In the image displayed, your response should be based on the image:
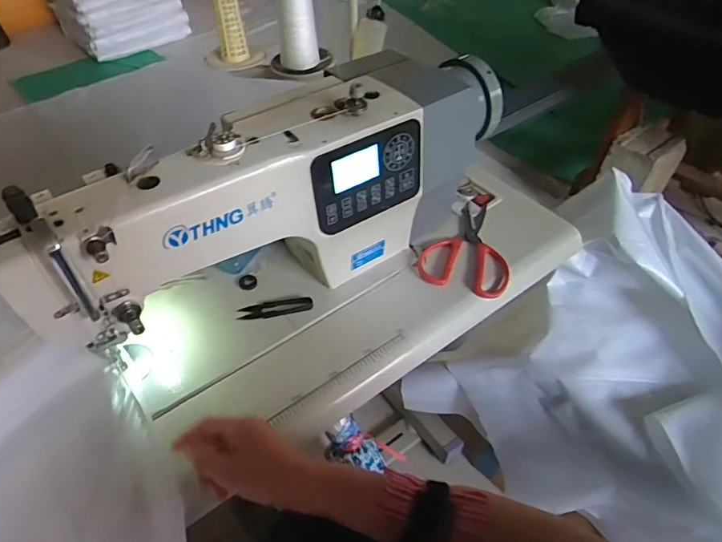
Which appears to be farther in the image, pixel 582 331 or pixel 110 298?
pixel 582 331

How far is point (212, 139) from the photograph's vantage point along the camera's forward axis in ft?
1.60

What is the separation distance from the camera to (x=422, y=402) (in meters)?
1.07

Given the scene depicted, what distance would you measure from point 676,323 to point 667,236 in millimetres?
148

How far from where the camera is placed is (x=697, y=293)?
0.85 metres

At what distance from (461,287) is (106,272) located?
1.431 feet

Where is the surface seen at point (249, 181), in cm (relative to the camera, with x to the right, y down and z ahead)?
(-11.2, -8.9, 48.5)

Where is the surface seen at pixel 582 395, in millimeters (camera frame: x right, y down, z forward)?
(356, 201, 803)

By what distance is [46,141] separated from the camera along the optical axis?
227.2 centimetres

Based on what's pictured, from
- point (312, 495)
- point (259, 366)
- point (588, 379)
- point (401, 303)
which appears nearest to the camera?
point (312, 495)

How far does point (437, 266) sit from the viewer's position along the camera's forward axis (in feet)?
2.26

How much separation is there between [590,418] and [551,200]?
1268 mm

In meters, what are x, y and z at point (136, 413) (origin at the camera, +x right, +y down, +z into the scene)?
(-0.248, 0.157, 0.531)

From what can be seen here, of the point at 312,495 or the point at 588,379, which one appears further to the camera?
the point at 588,379

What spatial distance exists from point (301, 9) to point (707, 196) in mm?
1482

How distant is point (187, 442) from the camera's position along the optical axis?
1.507ft

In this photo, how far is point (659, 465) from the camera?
2.410 feet

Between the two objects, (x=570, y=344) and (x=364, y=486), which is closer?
(x=364, y=486)

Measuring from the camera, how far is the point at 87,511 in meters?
0.47

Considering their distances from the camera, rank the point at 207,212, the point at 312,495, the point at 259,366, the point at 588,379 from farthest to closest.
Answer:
the point at 588,379 > the point at 259,366 > the point at 207,212 > the point at 312,495

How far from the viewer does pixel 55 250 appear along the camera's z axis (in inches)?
15.10

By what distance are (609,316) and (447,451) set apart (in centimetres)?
56.3

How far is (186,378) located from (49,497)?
0.582ft
